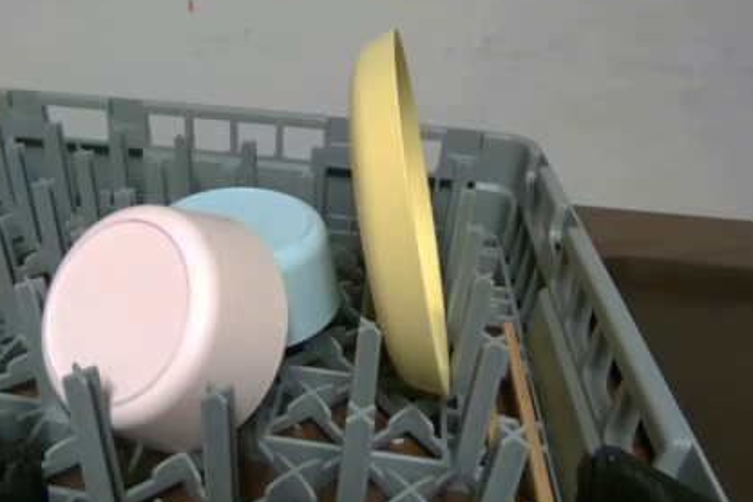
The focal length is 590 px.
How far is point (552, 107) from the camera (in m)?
0.562
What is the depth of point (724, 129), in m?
0.550
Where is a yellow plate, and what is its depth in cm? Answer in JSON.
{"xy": [393, 196], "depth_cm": 22.3}
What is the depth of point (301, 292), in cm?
31.2
